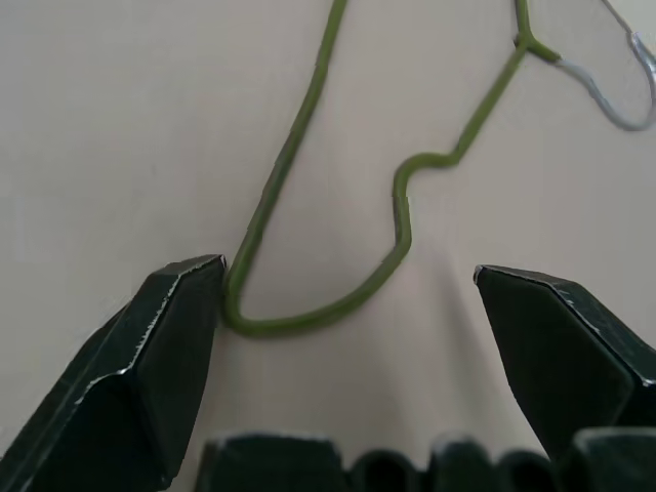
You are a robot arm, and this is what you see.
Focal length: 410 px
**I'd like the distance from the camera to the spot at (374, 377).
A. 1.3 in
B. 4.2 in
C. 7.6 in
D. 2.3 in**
B

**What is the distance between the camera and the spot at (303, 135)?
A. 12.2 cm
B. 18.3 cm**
A

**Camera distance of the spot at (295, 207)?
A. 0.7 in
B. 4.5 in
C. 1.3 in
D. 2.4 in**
B

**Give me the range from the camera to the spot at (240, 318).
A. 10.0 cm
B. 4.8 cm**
A

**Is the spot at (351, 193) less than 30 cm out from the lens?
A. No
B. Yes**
B

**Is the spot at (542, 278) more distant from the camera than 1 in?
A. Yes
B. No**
A

